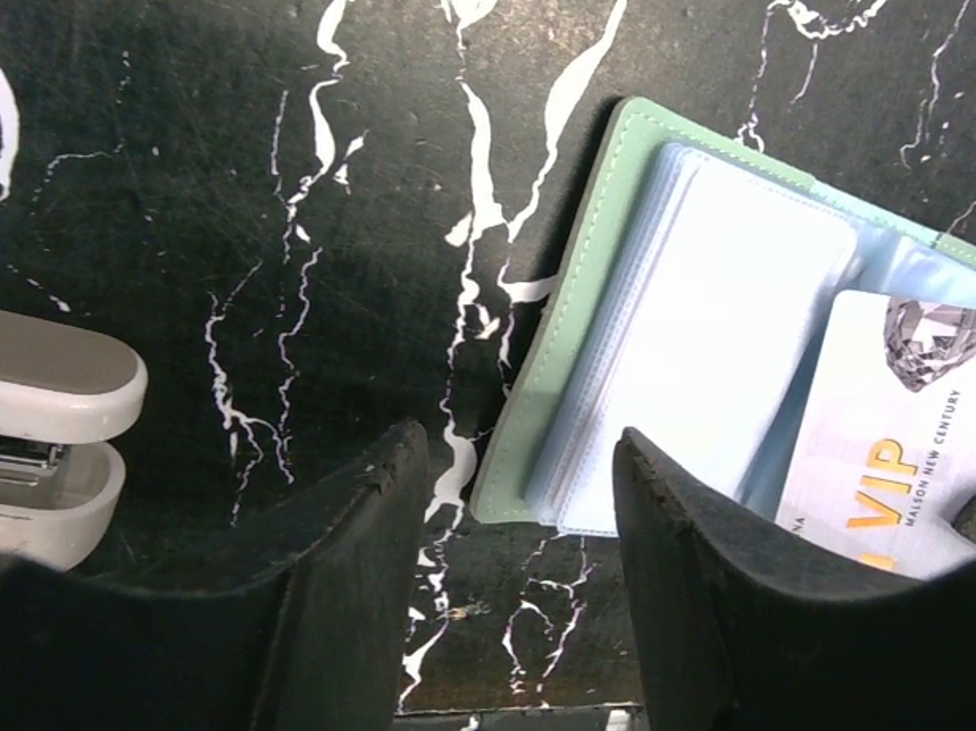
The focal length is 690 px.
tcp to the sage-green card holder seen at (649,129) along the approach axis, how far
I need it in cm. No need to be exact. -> ~5 cm.
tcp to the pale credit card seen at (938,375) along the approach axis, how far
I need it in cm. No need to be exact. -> ~2 cm.
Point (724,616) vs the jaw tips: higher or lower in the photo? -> Lower.
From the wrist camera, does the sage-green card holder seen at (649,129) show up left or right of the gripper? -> Right.
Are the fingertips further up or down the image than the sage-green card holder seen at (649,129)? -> Down.
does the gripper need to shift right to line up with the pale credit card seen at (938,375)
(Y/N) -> Y.
